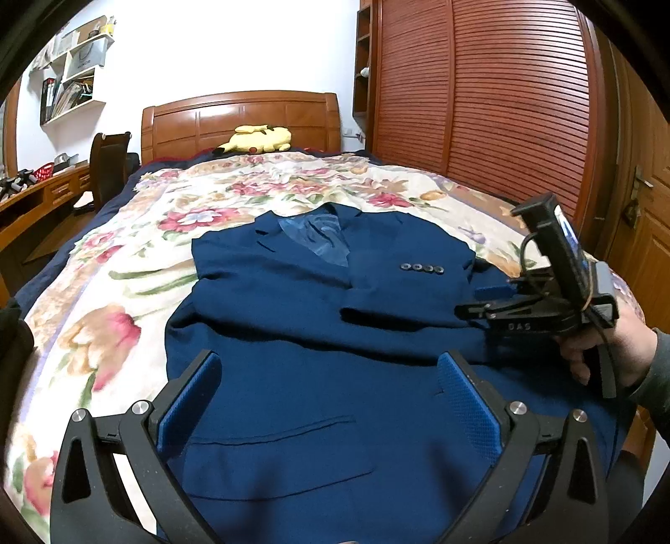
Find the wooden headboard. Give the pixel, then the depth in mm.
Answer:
(239,121), 1303 mm

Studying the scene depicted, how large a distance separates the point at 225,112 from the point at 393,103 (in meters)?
0.998

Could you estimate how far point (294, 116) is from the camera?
1429 mm

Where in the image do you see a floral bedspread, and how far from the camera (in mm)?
(138, 268), 317 mm

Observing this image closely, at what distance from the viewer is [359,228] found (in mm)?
434

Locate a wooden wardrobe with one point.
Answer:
(482, 96)

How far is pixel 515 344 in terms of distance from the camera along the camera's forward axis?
0.616 feet

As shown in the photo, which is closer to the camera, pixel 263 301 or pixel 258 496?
pixel 258 496

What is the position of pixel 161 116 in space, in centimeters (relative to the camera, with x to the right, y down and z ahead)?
(-101.8, -100.4, 108.9)

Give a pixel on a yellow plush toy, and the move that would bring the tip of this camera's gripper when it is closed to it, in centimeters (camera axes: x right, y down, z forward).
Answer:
(260,140), offset (-37.8, -81.2, 111.3)

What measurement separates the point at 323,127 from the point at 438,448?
182.7 cm

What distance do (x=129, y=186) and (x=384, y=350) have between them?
1287 millimetres

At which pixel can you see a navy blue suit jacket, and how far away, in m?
(302, 318), 0.222 m

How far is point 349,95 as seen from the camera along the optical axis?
1532mm

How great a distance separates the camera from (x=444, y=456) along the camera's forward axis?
0.405 feet

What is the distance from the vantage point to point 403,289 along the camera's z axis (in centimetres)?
25.4

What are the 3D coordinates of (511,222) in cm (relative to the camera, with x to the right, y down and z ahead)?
(45.6, -14.6, 51.4)

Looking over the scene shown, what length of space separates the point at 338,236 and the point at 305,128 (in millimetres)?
1438

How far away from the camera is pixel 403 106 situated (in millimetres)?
1087

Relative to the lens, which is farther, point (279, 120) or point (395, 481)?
point (279, 120)

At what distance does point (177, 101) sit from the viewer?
1.093m

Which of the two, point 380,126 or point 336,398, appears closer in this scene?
point 336,398
